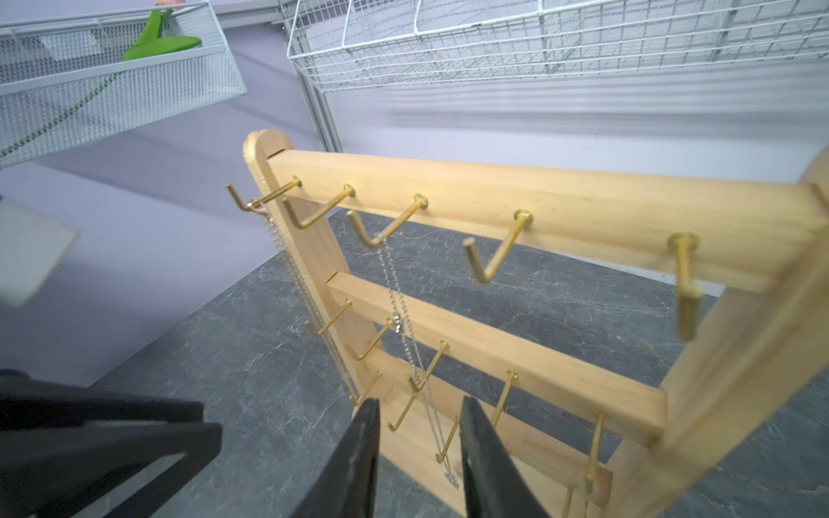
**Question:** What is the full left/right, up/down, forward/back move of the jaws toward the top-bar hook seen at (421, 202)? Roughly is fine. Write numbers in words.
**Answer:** Right: one millimetre / up: fifty-three millimetres / forward: forty-seven millimetres.

